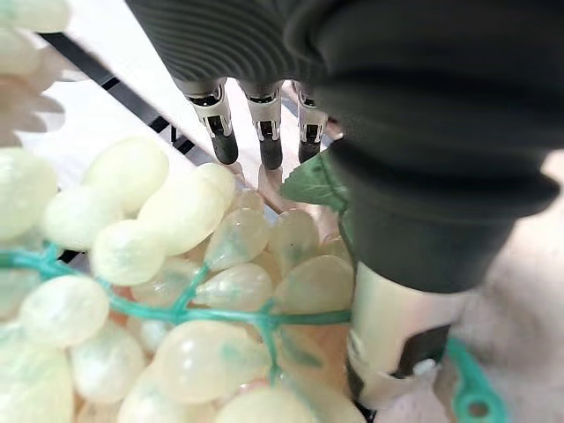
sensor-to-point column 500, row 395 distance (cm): 7.1
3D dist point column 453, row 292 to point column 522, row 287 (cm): 3.2
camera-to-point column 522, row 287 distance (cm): 7.9
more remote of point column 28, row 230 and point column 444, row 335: point column 28, row 230
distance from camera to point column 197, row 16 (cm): 5.7
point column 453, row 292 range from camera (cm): 6.5
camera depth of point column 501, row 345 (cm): 7.6
